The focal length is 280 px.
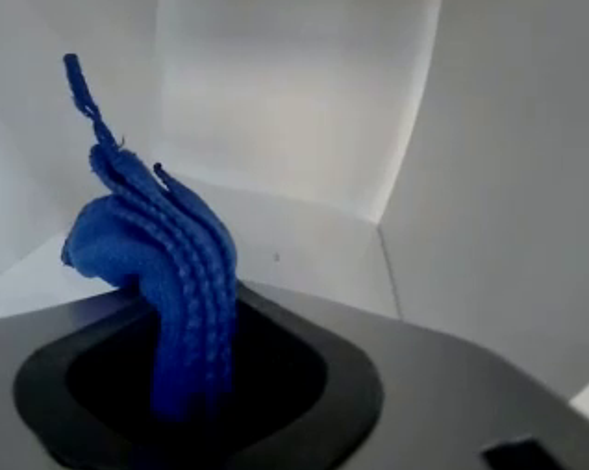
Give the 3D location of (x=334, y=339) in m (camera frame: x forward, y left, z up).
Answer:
(0.082, -0.011, -0.029)

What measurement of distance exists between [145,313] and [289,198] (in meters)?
0.239

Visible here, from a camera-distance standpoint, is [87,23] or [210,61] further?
[210,61]

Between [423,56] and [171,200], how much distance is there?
0.231 meters

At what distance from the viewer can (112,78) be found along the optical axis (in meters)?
0.173

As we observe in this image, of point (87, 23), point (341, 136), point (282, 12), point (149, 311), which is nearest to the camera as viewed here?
point (149, 311)

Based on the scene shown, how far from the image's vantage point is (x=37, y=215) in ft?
0.482

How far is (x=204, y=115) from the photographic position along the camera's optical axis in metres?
0.265

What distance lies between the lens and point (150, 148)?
0.279 m

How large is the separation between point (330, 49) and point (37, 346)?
26.8 centimetres

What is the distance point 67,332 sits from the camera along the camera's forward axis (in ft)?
0.199

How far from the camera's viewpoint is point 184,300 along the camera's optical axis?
84mm

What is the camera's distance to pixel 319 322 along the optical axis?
8.9 centimetres

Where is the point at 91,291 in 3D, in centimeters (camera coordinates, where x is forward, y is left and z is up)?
(15.0, 12.2, -4.3)

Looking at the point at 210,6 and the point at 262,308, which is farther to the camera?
the point at 210,6

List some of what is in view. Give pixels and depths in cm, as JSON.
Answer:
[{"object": "shelf floor", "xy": [308, 228], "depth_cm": 27.6}, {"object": "cloth", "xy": [154, 228], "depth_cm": 8.8}]

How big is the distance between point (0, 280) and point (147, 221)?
0.147 meters

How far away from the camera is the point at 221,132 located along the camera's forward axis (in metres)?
0.274
